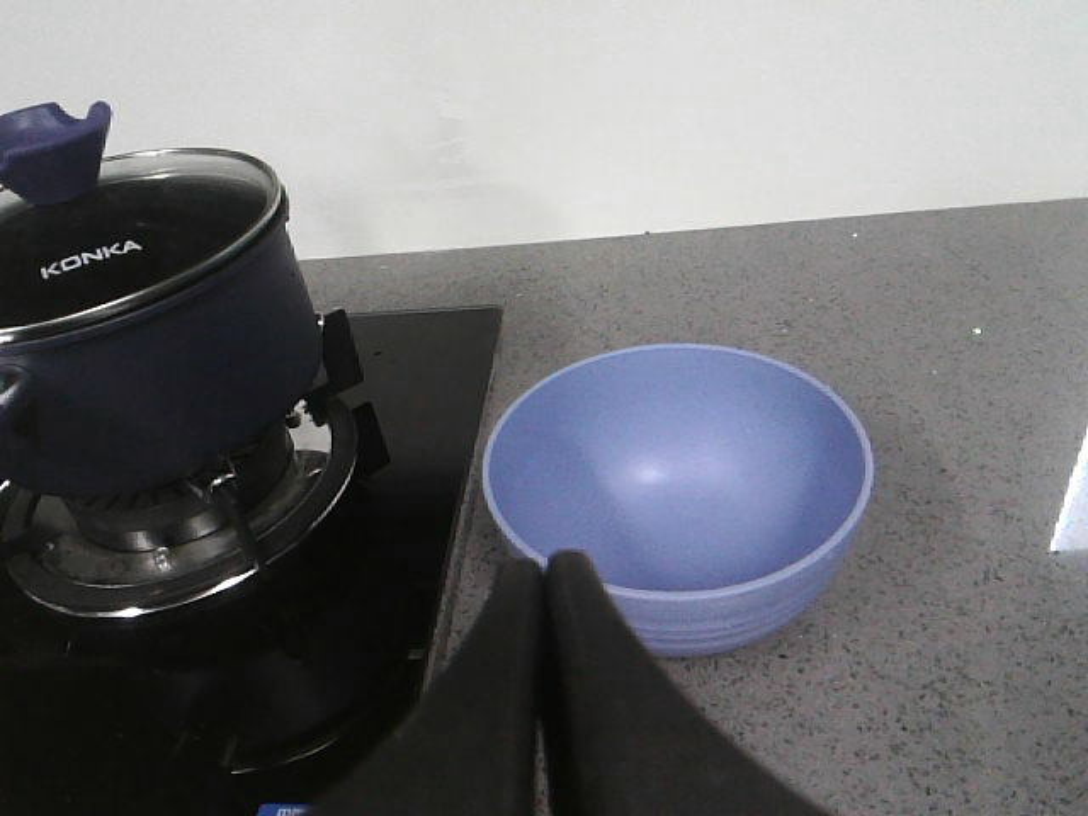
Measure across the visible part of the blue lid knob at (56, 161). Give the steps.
Physical span ≈ 4.2 cm
Edges: (56, 104), (56, 203)
Span in the image = 203 - 104 = 99 px
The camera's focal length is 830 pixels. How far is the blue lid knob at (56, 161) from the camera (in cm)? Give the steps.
Distance from the camera = focal length × physical span / span in the image = 830 × 4.2 / 99 = 35.2 cm
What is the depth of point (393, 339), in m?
0.547
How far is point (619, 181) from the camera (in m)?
0.621
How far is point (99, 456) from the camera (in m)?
0.341
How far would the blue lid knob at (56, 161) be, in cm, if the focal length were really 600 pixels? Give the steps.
Distance from the camera = focal length × physical span / span in the image = 600 × 4.2 / 99 = 25.5 cm
